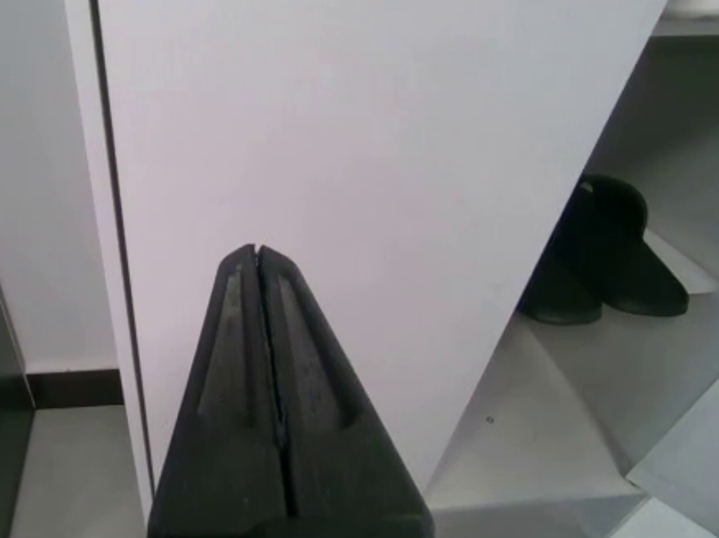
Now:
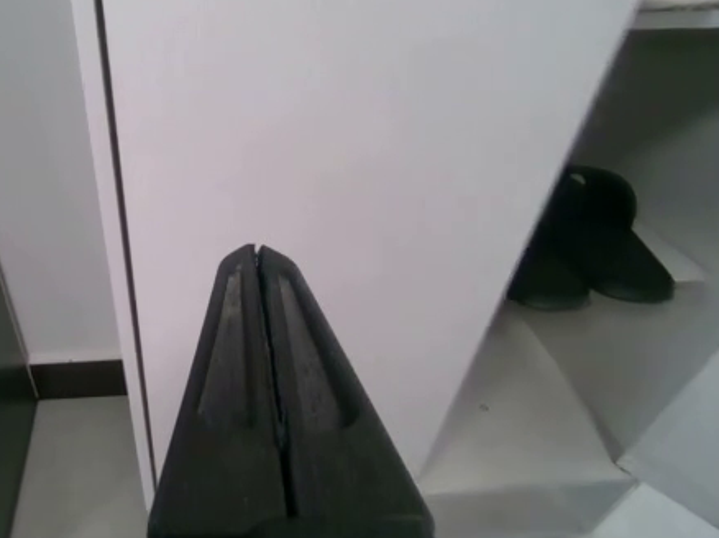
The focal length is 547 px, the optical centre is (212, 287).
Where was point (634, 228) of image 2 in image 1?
[646, 240]
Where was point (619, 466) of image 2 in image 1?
[628, 480]
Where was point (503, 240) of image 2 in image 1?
[516, 254]
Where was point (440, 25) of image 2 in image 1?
[457, 33]
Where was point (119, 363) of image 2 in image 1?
[115, 372]
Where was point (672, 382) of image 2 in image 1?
[685, 397]
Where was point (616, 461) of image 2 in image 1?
[625, 475]
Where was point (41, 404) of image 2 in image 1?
[39, 414]
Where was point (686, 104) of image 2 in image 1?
[700, 112]
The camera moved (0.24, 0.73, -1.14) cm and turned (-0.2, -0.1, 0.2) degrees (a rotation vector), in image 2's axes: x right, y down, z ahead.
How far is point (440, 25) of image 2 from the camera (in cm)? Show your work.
Match in image 1: (457, 33)
Lens distortion: small
Without the rotation = (457, 33) rotated by (0.2, 0.1, -0.2) degrees = (458, 30)
Disparity in x = 458 - 440 = 18 px
Pixels from centre = 458 - 212 = 246 px
Depth = (focal length * move right - pixels from centre * move ahead) / disparity = (547 * 0.24 - 246 * (-1.14)) / 18 = (131.28 - (-280.44)) / 18 = 411.72 / 18 = 22.9 cm
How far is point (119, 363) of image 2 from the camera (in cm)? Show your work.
Match in image 1: (115, 372)
Lens distortion: small
Without the rotation = (115, 372) rotated by (0.2, 0.1, -0.2) degrees = (116, 370)
Disparity in y = 370 - 363 = 7 px, too small to triangulate
Estimated depth: about 70.5 cm
